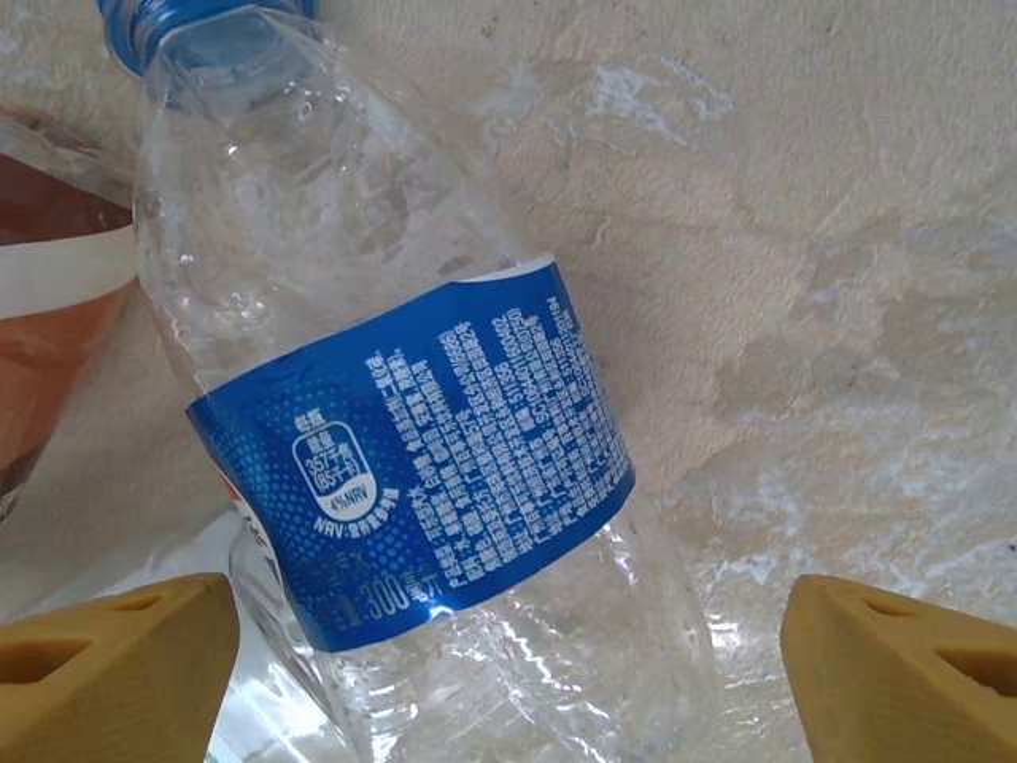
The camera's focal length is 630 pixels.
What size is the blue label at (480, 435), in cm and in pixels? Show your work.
True size ≈ 5.4 cm
Endpoints: (265, 530), (600, 383)
Apparent size = √((600 - 265)² + (530 - 383)²) = 366 px
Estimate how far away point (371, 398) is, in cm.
8.2
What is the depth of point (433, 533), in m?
0.083
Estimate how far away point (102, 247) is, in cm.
9.5
